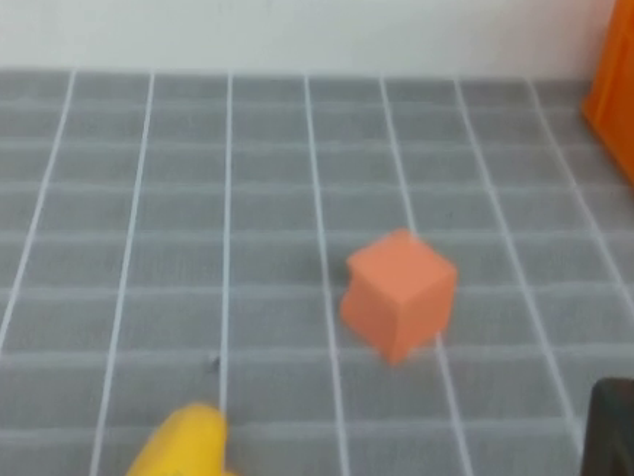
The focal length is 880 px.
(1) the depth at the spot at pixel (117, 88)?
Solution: 55.8 centimeters.
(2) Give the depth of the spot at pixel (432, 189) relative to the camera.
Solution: 50.3 centimeters.
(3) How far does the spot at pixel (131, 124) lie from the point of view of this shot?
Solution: 53.0 centimeters.
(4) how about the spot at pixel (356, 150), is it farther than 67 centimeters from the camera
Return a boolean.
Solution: False
